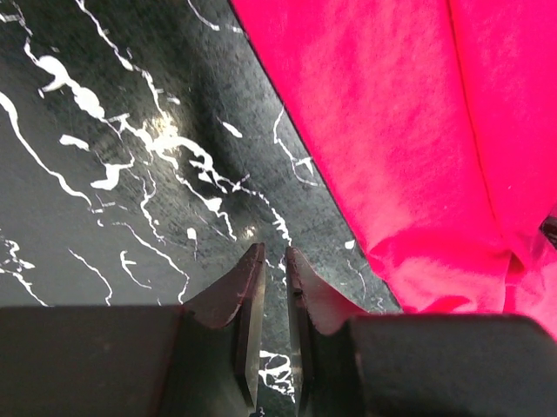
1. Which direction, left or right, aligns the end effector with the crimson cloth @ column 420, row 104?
Hmm, right.
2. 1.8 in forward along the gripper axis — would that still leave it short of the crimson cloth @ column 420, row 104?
Yes.
